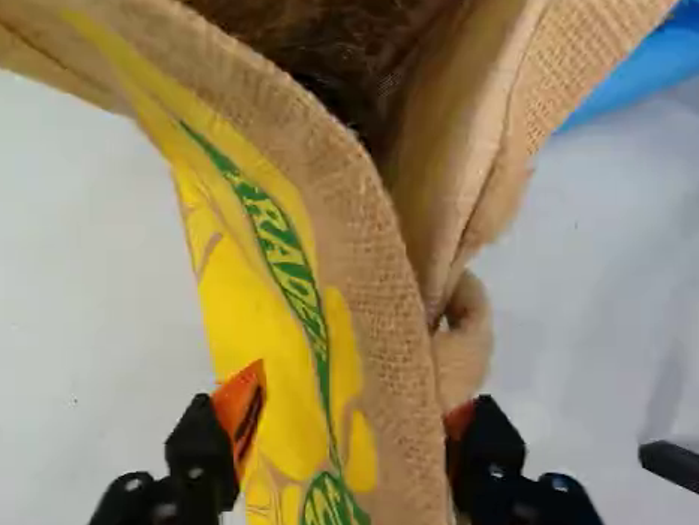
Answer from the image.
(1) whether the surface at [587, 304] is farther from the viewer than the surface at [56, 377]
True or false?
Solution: true
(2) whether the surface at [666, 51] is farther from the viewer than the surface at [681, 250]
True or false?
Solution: false
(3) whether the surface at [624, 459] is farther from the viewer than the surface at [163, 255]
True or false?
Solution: true
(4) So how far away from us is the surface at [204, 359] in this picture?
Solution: 0.33 metres
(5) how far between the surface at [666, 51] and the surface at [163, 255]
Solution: 0.47 metres
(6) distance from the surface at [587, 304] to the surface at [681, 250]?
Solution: 0.14 metres
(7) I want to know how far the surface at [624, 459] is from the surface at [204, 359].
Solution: 0.52 metres
